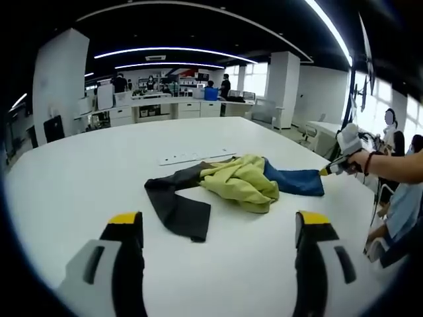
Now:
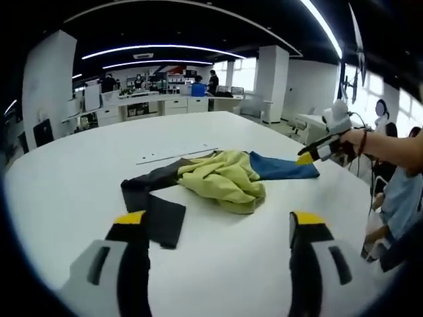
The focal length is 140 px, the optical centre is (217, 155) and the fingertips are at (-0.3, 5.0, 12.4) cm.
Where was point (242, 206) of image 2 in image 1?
[260, 206]
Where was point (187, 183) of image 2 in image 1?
[209, 185]
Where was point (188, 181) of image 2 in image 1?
[209, 184]
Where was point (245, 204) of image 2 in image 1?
[262, 204]
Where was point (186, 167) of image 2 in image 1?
[207, 170]
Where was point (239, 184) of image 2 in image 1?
[255, 184]
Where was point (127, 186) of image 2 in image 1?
[152, 186]
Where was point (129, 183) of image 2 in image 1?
[154, 183]
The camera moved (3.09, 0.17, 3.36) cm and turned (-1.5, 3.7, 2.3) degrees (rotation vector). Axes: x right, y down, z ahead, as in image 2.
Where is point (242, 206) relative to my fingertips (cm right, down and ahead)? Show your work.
Match in image 1: (260, 206)
Lens distortion: too large to triangulate
Estimated depth ≈ 25.5 cm
Right of the camera ≈ 4.9 cm
Down from the camera ≈ 9.9 cm
Offset = (right, down, depth) - fingertips = (4.9, 9.9, 25.5) - (-0.3, 5.0, 12.4) = (5.2, 4.9, 13.1) cm
If I closed now, would that point be between the fingertips? no
